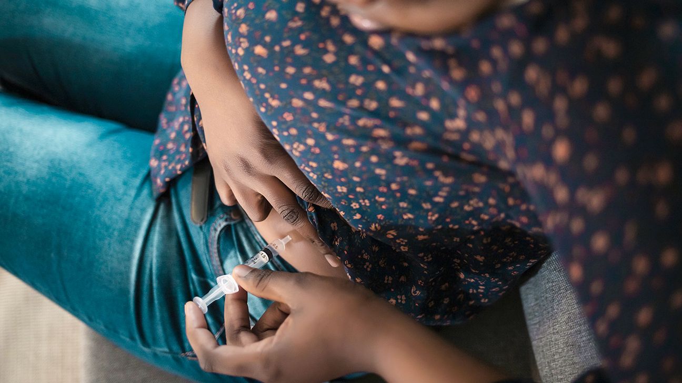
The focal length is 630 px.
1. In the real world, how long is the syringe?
9.5 cm
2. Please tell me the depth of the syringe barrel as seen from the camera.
52.7 cm
